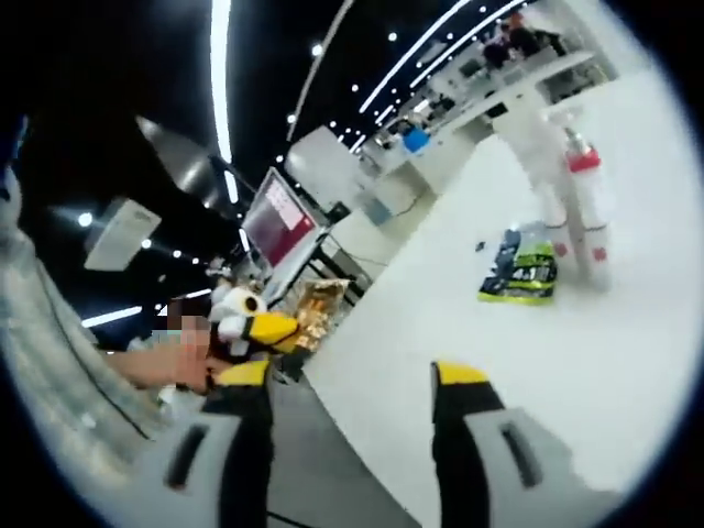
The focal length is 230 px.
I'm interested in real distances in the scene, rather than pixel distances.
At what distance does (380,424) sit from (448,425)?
0.225 metres

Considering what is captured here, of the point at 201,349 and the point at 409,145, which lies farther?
the point at 409,145

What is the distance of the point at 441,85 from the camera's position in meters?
3.824

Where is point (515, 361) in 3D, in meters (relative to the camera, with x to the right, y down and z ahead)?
(0.163, 0.099, 0.172)

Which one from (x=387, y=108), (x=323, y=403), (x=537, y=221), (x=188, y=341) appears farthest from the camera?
(x=387, y=108)

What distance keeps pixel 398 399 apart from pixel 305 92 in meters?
4.060

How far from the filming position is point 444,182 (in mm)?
2660

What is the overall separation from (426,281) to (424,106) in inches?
219.16

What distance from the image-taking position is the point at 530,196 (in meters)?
0.326

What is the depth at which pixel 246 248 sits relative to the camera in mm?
5126

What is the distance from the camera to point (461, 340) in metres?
0.252

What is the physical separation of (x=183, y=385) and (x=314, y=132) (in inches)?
199.70

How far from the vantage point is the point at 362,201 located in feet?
13.980

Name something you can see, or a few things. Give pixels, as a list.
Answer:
- bottles (583, 215)

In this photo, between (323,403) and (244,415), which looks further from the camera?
(323,403)

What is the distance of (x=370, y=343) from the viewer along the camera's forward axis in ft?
1.311

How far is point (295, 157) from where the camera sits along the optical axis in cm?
418.2

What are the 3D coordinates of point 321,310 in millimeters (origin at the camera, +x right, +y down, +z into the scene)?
(-27, 42, 194)
